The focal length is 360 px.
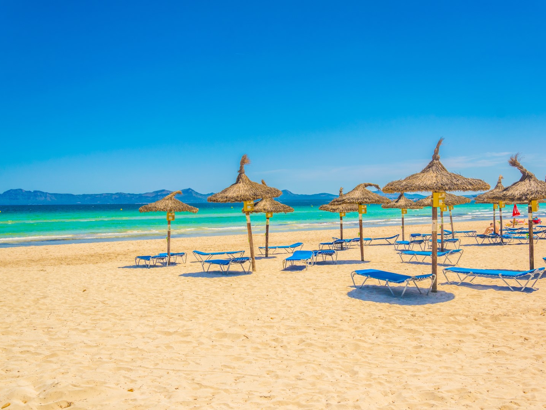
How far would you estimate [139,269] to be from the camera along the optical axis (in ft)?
35.1

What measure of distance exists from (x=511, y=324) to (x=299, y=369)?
3398mm

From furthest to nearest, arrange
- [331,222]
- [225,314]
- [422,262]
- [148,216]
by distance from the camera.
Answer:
[148,216] → [331,222] → [422,262] → [225,314]

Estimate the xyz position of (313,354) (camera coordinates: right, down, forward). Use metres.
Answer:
(0.49, 1.82, 4.38)

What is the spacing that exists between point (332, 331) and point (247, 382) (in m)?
1.82

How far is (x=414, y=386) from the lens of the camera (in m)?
3.53

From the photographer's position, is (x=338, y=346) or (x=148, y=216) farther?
(x=148, y=216)

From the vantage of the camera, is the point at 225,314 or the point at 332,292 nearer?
the point at 225,314

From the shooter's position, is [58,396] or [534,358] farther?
[534,358]

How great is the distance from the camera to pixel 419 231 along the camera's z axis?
24061 millimetres

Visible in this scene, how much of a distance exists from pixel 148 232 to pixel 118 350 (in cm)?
2357

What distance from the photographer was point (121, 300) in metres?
7.02

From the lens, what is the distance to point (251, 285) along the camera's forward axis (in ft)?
26.8

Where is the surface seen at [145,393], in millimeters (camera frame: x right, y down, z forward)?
(-1218, 1800, 3443)

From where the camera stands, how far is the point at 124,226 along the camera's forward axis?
33807 millimetres

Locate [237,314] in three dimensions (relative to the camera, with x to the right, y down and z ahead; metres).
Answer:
(-0.59, 1.82, 5.96)

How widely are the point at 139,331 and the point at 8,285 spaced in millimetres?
5532

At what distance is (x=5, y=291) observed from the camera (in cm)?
795

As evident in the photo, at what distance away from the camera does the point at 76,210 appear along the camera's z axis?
71762 millimetres

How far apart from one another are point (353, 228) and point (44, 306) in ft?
79.4

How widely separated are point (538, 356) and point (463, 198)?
13.7m

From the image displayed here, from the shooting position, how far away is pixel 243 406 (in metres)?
3.22

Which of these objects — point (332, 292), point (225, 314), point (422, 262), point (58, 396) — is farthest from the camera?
point (422, 262)
